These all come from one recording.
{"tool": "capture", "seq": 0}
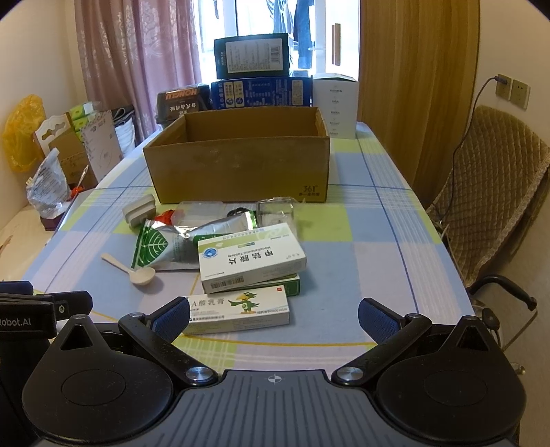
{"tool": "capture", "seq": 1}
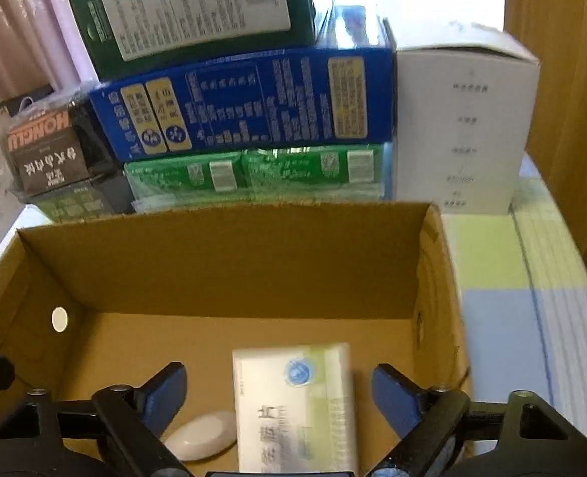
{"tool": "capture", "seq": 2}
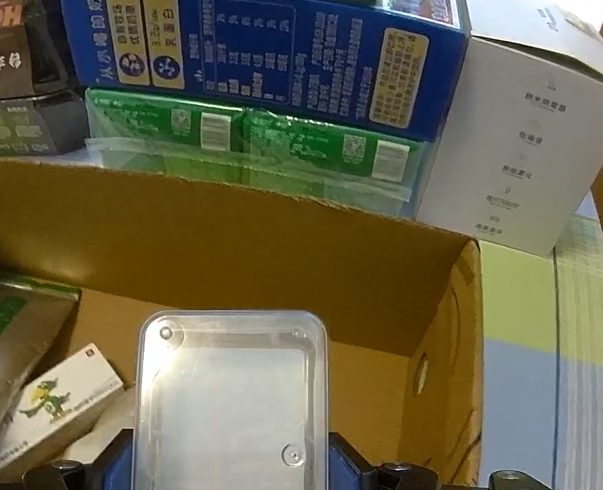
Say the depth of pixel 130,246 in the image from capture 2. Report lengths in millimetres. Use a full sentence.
Measured from the camera, pixel 130,246 in the image from capture 2 is 313 mm away.
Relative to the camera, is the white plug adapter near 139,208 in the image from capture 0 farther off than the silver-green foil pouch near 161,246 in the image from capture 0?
yes
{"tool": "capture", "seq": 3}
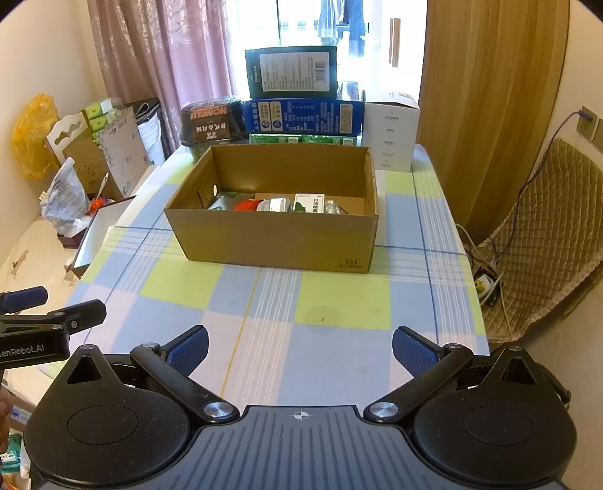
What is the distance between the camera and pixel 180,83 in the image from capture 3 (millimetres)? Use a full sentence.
The camera depth at pixel 180,83 in the image from capture 3 is 1393 mm.
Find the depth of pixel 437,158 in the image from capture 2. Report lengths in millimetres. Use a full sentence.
Pixel 437,158 in the image from capture 2 has a depth from the camera of 382 mm.
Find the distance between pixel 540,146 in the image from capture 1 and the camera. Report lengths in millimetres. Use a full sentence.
Pixel 540,146 in the image from capture 1 appears at a camera distance of 489 mm.
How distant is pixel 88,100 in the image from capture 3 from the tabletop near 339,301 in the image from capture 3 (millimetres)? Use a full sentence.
Going straight from the tabletop near 339,301 in the image from capture 3 to pixel 88,100 in the image from capture 3 covers 2238 mm.
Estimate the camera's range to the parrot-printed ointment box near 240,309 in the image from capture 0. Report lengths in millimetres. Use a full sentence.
The estimated depth of the parrot-printed ointment box near 240,309 in the image from capture 0 from the camera is 277 mm.
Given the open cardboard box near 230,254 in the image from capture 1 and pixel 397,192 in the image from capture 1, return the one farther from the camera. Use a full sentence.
Comparing how far the open cardboard box near 230,254 in the image from capture 1 and pixel 397,192 in the image from capture 1 are from the camera, the farther is pixel 397,192 in the image from capture 1.
